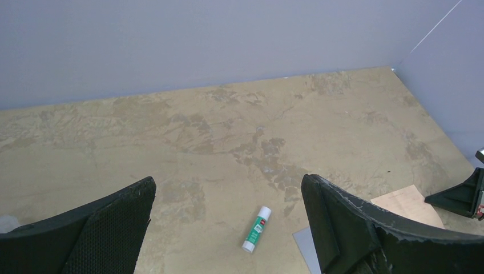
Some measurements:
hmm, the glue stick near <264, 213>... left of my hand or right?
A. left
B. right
B
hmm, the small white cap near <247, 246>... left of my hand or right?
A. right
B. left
A
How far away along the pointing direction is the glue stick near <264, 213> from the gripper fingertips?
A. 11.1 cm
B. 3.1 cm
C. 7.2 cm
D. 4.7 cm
A
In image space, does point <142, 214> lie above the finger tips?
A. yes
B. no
B
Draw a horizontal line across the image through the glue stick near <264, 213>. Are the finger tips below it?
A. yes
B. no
B
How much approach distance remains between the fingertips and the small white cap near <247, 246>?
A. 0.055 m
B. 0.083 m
A
